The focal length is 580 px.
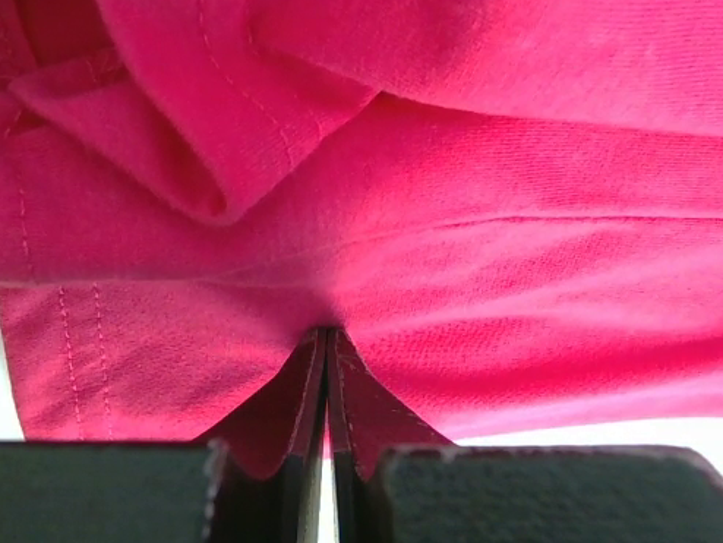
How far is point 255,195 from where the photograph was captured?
0.092 m

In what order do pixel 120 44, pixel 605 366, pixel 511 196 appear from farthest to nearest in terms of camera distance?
1. pixel 605 366
2. pixel 511 196
3. pixel 120 44

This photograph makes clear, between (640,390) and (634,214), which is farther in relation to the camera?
(640,390)

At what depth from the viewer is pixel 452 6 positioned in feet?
0.264

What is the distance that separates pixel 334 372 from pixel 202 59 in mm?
61

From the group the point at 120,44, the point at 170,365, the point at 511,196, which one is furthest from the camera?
the point at 170,365

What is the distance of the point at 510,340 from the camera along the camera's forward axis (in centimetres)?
14.8

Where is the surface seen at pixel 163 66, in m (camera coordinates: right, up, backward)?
(-0.029, 0.030, -0.083)

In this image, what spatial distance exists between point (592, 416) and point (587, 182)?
3.37 inches

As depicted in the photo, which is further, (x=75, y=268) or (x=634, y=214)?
(x=634, y=214)

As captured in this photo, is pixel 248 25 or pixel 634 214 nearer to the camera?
pixel 248 25

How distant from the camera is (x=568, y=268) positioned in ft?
0.434

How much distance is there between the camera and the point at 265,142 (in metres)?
0.089

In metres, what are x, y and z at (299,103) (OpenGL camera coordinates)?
(-0.010, 0.027, -0.092)

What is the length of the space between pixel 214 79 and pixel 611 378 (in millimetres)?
130

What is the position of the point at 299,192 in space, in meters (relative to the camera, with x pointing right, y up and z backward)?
(-0.011, 0.014, -0.101)

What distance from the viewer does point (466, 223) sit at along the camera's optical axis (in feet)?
0.388

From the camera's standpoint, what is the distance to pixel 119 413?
0.137m

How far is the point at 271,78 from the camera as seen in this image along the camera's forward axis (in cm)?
9.0

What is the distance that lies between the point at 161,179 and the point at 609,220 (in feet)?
0.306

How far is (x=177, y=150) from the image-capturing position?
0.296ft

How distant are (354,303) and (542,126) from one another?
5.4 centimetres

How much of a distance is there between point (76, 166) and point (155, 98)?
0.021 m
